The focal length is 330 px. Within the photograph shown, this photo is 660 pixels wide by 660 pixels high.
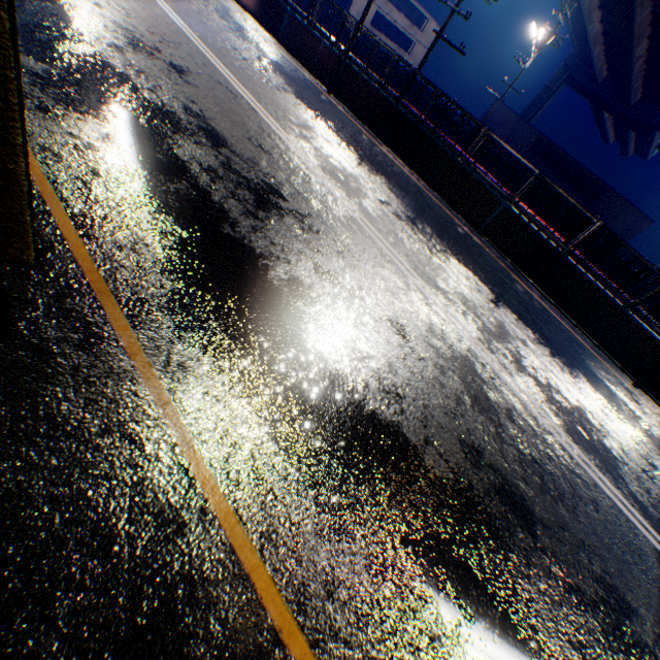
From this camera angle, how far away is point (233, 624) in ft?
7.57

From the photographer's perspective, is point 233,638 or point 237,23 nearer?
point 233,638

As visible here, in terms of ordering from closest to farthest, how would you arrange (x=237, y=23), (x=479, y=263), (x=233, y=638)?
(x=233, y=638)
(x=479, y=263)
(x=237, y=23)

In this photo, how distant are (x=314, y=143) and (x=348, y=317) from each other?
6.88 meters

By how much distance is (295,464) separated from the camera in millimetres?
3262

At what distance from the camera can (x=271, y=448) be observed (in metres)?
3.24

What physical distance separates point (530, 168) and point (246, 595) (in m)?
13.9

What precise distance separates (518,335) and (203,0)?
1840cm

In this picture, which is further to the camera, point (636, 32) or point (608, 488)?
point (636, 32)

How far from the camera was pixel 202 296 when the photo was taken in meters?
4.00

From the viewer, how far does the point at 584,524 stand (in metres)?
4.94

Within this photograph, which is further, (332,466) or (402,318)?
(402,318)

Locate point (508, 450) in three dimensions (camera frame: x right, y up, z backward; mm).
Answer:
(2791, -1874, -5148)

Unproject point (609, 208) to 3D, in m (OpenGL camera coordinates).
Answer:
(25.55, 11.06, -30.11)

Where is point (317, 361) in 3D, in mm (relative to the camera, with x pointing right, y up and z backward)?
(-167, -408, -4277)

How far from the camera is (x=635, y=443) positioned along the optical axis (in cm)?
776

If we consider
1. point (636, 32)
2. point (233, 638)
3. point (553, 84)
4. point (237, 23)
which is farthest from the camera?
point (553, 84)

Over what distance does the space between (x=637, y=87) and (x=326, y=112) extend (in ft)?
165

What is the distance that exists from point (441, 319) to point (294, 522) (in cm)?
504

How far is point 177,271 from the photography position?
13.3 ft

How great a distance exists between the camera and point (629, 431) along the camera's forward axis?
26.4 ft

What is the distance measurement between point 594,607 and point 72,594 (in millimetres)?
5505

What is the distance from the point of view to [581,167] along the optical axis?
3070cm
